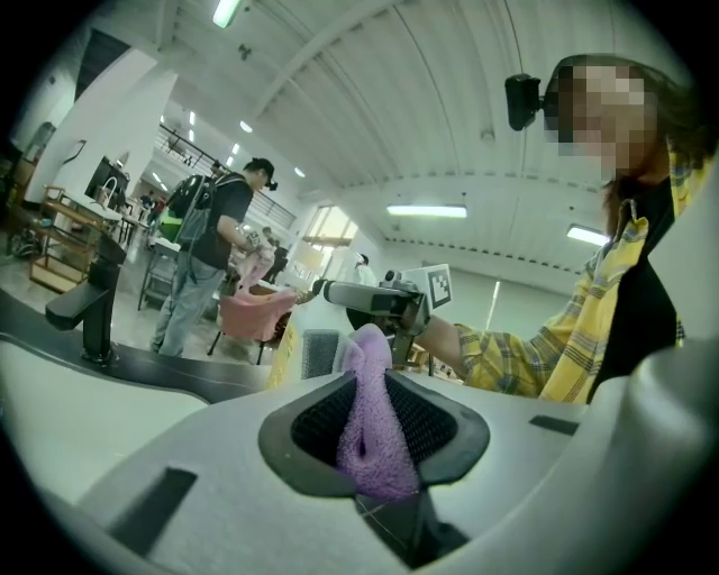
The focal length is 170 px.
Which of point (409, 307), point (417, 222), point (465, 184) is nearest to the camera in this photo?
point (409, 307)

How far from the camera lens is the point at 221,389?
24.9cm

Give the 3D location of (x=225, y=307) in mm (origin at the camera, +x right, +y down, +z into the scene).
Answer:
(-1329, 182, 1326)

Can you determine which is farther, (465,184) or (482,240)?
(482,240)

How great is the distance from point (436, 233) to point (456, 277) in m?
1.176

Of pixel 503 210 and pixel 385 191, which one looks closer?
pixel 503 210

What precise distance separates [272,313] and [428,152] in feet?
8.503

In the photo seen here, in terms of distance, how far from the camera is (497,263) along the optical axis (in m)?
3.116

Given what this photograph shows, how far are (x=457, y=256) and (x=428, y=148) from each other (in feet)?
8.526

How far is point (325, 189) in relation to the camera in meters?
2.913

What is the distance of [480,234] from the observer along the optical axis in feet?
9.054

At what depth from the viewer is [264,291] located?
216.1 cm

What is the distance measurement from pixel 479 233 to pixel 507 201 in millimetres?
991

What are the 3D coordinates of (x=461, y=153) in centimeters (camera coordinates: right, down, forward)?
(109.2, -156.1, 150.9)

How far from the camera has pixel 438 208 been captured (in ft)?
6.953

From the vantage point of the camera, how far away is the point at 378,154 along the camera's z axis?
2038 millimetres

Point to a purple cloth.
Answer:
(376, 432)

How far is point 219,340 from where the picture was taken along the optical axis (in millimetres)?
1585
